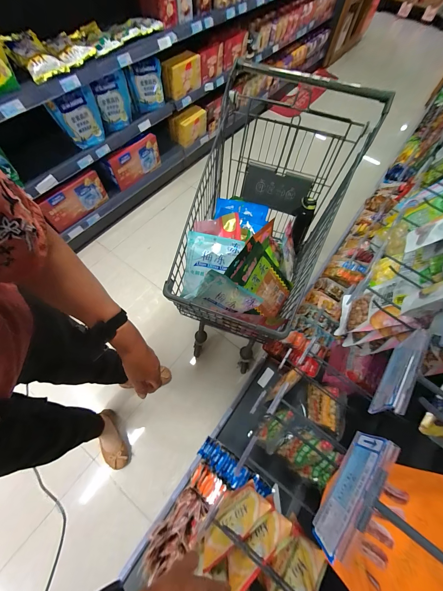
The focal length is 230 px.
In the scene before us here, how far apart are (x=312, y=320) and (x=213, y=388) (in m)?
0.620

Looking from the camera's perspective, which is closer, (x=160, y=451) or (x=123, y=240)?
(x=160, y=451)

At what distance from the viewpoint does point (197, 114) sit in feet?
5.283

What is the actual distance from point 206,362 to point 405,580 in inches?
42.96

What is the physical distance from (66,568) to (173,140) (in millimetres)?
2362

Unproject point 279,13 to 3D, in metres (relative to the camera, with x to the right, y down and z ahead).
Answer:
(0.453, -2.193, 1.775)

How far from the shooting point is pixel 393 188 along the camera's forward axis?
1414 millimetres

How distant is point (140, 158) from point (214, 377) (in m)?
1.465

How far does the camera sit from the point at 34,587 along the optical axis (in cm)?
77.7

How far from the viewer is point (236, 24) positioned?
4.968 ft

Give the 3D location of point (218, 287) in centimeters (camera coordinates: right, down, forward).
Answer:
(-0.7, -2.1, 60.6)

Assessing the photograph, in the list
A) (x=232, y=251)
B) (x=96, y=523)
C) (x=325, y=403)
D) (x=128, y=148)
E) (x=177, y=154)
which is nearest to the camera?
(x=232, y=251)

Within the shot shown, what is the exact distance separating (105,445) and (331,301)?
3.964 feet

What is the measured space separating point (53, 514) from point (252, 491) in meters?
1.017

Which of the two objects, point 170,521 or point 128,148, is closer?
point 170,521

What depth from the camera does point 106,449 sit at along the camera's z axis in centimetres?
98.6

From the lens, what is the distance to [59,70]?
98.8 centimetres

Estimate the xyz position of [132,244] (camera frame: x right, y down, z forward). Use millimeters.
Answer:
(-623, -354, 1588)

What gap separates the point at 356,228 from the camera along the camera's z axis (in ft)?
4.352

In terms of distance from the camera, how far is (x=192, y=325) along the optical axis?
52.93 inches

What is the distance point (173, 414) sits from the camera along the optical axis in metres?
1.158

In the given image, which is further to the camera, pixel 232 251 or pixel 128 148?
pixel 128 148

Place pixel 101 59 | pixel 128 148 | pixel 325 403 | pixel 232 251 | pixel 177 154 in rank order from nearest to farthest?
pixel 232 251 < pixel 325 403 < pixel 101 59 < pixel 128 148 < pixel 177 154
